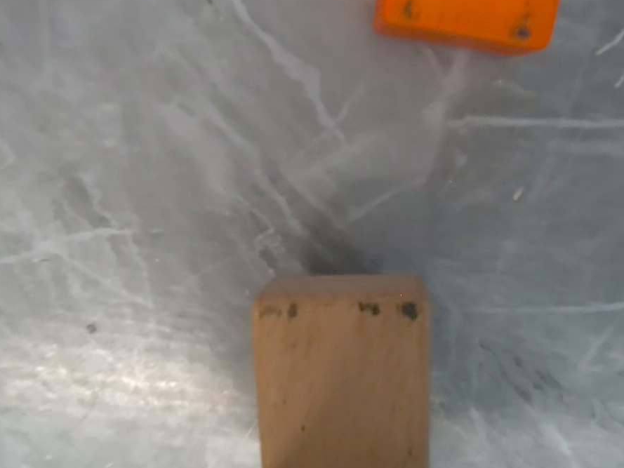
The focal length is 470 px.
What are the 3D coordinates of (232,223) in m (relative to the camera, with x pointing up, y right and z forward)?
(0.002, -0.016, 0.099)

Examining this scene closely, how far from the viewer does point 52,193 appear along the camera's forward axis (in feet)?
0.324

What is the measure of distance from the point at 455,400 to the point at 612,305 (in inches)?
1.65

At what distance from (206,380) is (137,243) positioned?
32 millimetres

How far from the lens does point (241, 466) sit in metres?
0.114

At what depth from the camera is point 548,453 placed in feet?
0.373

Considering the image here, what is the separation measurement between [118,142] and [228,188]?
2.2cm

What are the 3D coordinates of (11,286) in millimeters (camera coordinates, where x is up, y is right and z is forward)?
(-10, -61, 103)

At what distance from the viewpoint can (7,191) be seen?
0.099 meters

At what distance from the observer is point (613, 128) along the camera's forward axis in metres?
0.094

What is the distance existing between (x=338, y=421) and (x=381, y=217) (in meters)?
0.040

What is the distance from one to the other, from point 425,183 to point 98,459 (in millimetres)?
95

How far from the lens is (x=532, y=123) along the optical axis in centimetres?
9.4

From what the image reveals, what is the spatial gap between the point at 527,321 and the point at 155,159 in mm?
87

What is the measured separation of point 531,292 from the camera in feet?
0.337

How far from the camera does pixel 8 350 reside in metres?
0.107

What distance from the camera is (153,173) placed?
0.320ft

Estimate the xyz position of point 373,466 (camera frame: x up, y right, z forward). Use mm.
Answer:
(-37, 11, 79)
